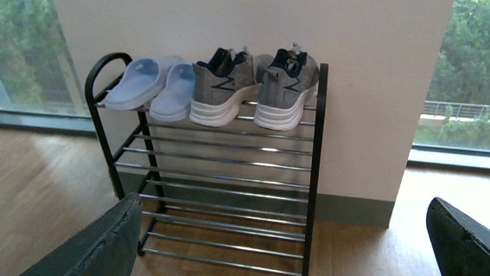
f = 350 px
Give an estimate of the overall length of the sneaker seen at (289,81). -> Maybe 14.5cm.
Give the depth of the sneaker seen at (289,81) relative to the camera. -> The sneaker seen at (289,81) sits about 59.0cm away.
